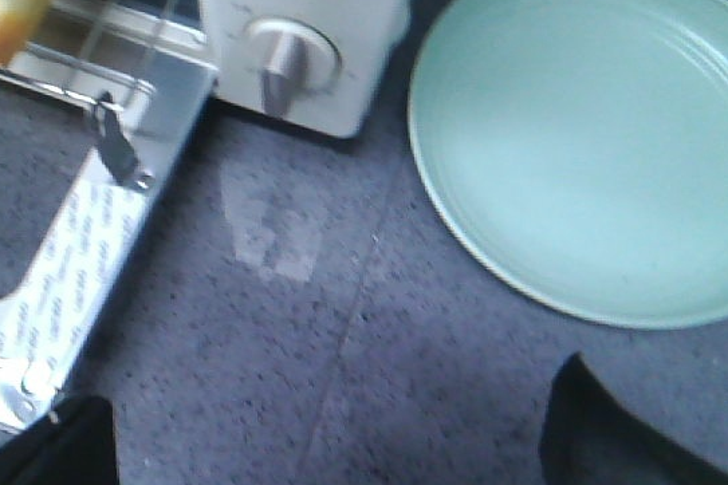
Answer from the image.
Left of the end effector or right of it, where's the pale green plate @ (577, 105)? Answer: Right.
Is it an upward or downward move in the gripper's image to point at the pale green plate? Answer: Up.
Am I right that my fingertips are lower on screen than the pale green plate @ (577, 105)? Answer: Yes.
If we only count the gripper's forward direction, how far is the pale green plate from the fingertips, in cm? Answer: 24 centimeters.
